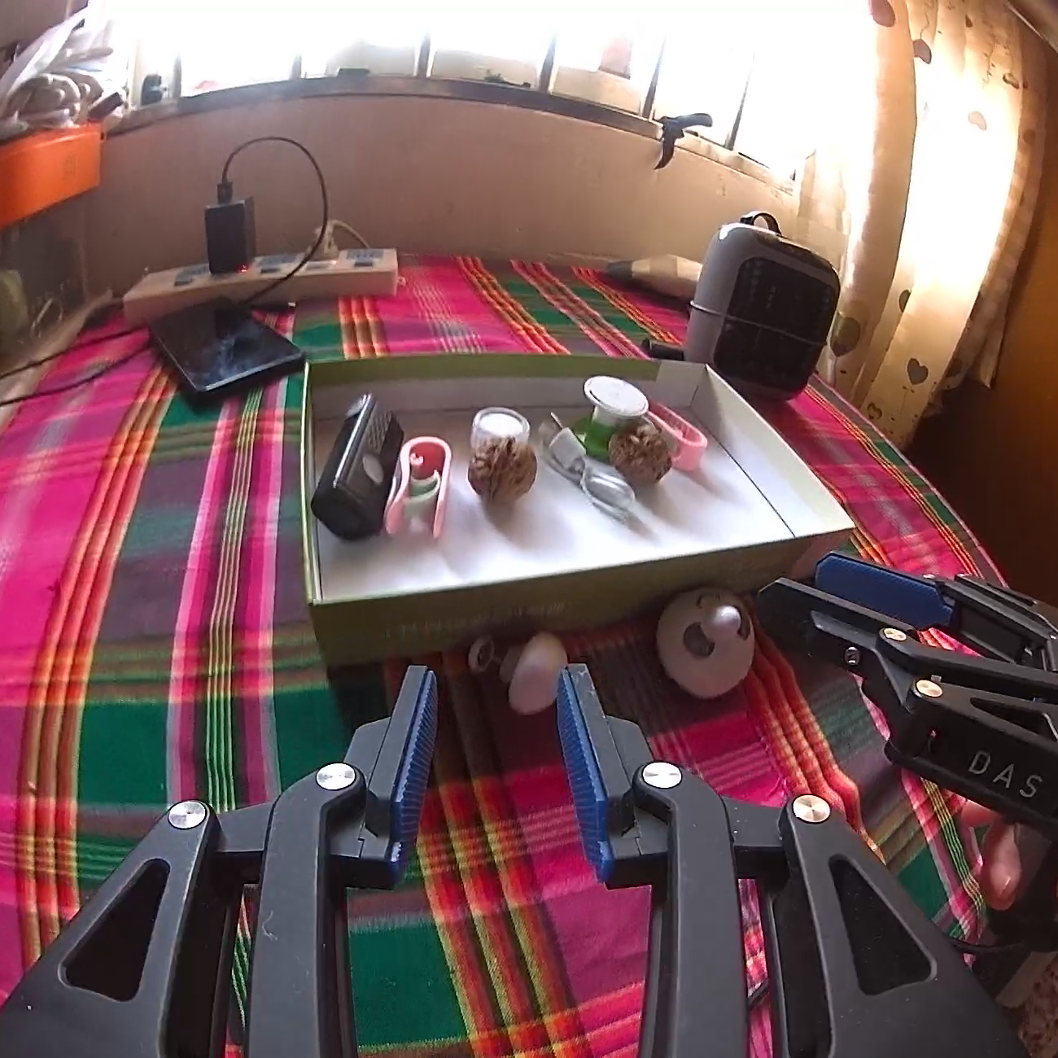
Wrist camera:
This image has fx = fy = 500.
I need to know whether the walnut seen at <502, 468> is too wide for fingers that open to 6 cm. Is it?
no
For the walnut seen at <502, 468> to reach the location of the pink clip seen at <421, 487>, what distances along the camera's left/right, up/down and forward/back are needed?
3.3 cm left, 0.8 cm down, 0.3 cm back
